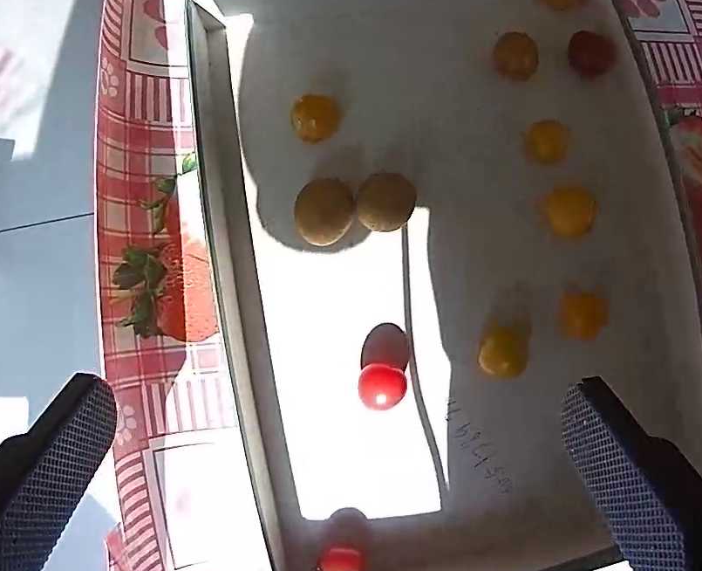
> What distance is there between the spot at (553, 244) and the spot at (530, 113)? Use centimeters. Just the number.
6.5
> Now find how far the spot at (293, 349) is from the spot at (378, 518). Use centimeters. Just the number.
8.9
> is the spot at (293, 349) closer than 20 centimeters to the camera
no
